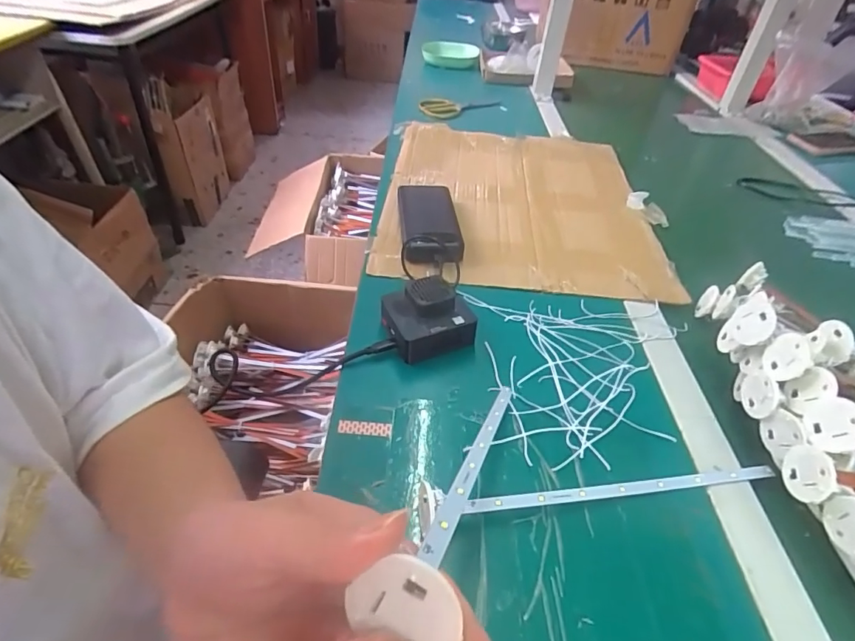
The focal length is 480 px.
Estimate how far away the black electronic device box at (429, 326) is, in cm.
46.9
